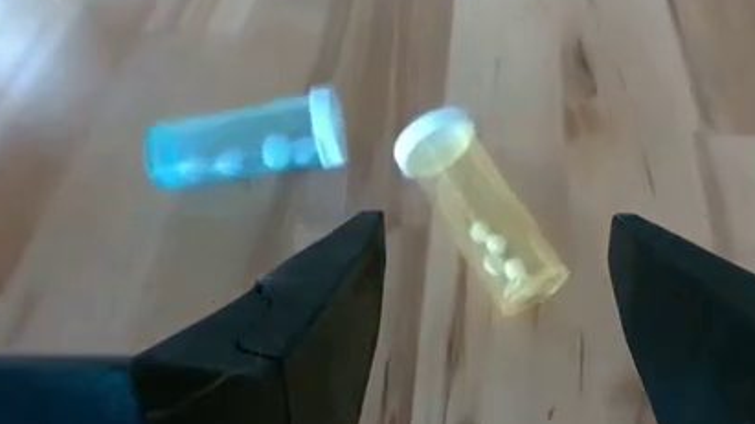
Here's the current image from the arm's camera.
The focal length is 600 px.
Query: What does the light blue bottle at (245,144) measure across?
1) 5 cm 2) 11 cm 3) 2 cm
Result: 3
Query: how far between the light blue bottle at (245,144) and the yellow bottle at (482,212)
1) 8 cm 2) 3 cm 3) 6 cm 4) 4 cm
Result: 1
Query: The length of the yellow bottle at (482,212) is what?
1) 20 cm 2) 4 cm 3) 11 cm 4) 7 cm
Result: 4
